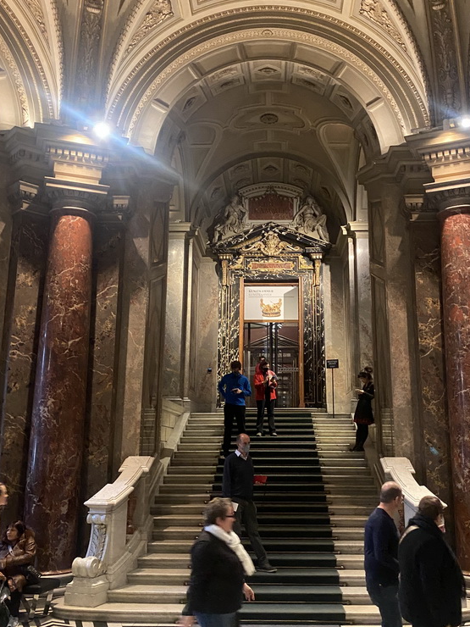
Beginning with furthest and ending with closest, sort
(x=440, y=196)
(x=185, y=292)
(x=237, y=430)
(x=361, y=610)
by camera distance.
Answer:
(x=185, y=292)
(x=237, y=430)
(x=440, y=196)
(x=361, y=610)

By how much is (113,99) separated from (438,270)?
5.05 metres

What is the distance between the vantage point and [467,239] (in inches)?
302

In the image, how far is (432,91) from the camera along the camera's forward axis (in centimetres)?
850

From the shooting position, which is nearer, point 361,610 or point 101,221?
point 361,610

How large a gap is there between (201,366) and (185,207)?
3659 millimetres

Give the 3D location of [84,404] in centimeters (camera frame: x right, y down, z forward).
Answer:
(-183, 111, 797)

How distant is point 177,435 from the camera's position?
11186mm

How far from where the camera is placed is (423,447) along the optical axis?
26.0 feet

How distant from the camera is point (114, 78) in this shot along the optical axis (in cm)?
910

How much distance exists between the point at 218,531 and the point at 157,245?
6.27m

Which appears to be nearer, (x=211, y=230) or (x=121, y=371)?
(x=121, y=371)

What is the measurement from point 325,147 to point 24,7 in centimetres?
674

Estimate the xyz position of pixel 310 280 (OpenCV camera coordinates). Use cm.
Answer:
(181, -78, 1544)

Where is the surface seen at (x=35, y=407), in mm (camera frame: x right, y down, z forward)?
(-2303, 1084, 7634)

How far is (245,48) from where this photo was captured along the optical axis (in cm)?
989

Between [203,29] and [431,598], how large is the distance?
27.5 ft

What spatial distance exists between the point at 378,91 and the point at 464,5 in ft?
5.13

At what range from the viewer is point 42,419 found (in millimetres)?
7554

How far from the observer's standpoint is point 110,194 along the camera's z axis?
877 cm

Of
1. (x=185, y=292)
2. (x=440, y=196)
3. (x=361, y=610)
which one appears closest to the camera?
(x=361, y=610)

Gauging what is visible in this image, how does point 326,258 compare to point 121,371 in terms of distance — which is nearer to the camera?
point 121,371

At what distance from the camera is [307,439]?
10794 millimetres
